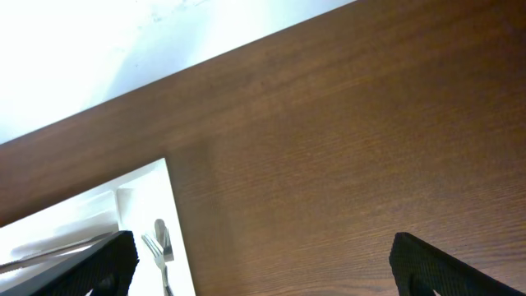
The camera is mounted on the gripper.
What's the along-axis gap between the gripper tips and the fork at (x=152, y=245)?
Answer:
approx. 9in
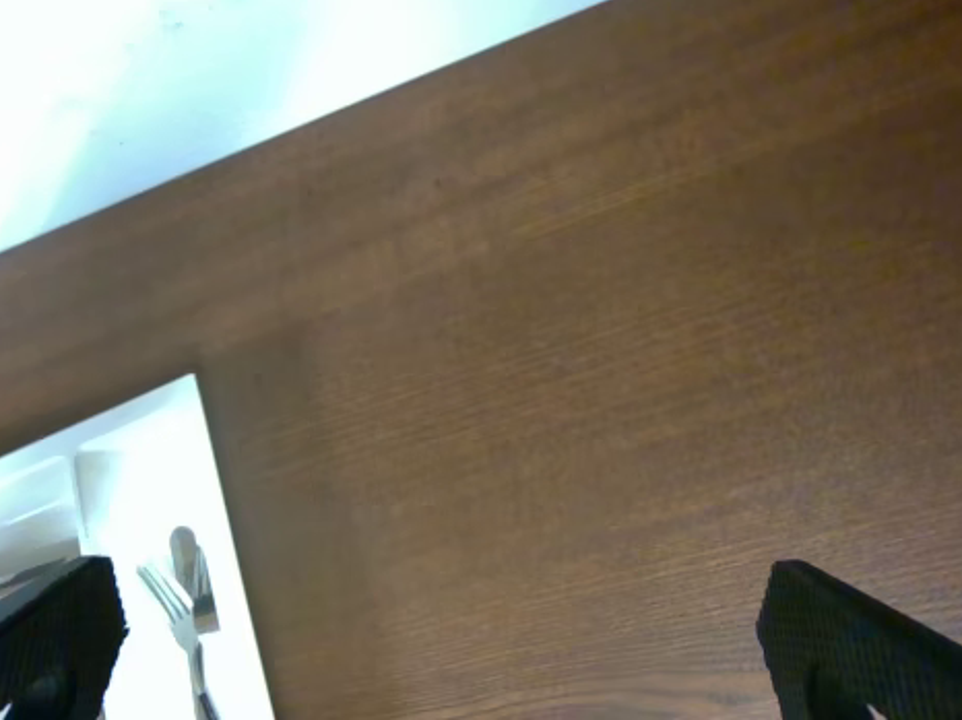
What's the along-axis gap between the gripper tips and the fork?
Answer:
approx. 9in
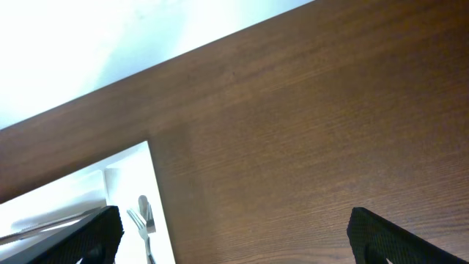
What's the along-axis gap between the gripper tips and the fork at (x=137, y=219)?
Answer:
approx. 9in
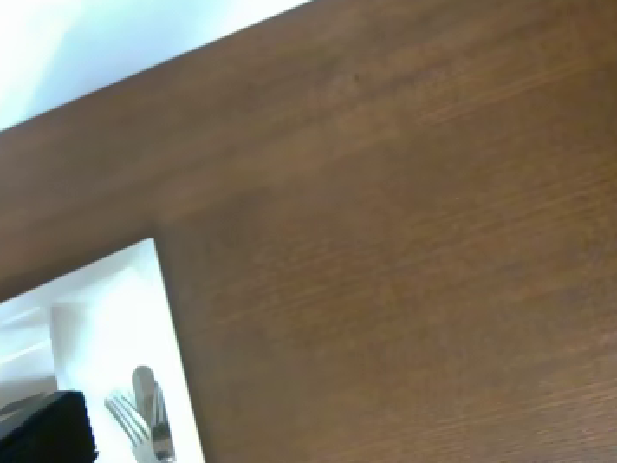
What's the along-axis gap between the gripper tips and the fork?
Answer:
approx. 9in
